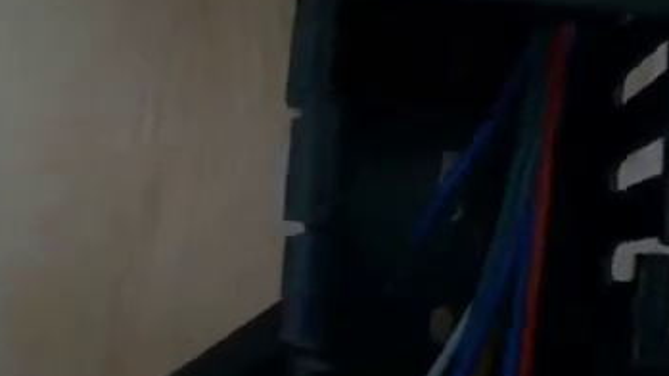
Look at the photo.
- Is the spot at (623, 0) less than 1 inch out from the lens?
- no
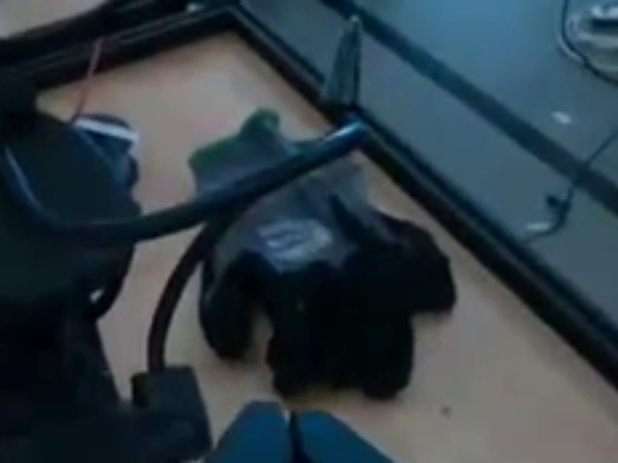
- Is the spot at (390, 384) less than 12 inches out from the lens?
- no
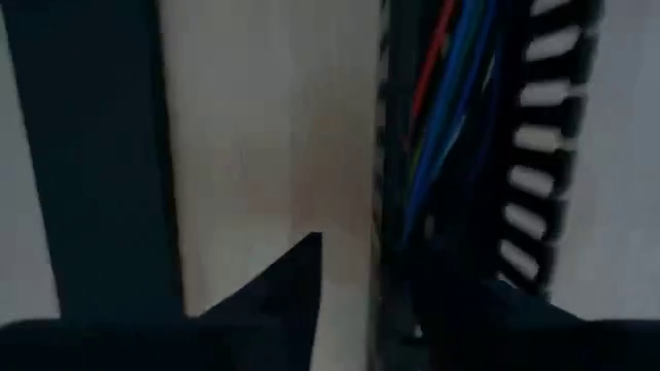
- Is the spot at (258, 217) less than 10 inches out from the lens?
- yes
